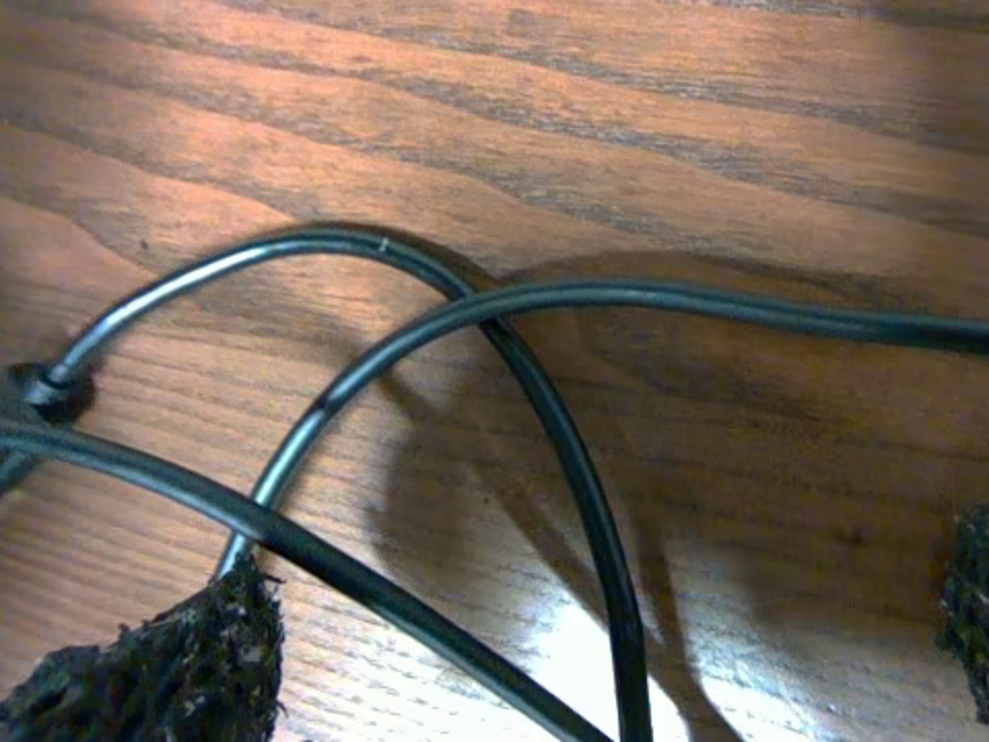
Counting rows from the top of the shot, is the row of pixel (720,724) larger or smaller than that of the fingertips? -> larger
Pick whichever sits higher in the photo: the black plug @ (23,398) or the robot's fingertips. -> the black plug @ (23,398)
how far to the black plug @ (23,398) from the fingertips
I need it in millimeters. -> 117
